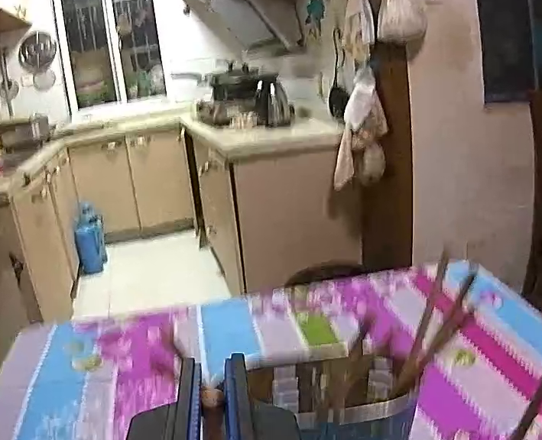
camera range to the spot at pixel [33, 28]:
2.87 m
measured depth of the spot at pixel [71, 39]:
3.09 m
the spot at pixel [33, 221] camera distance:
1.73 m
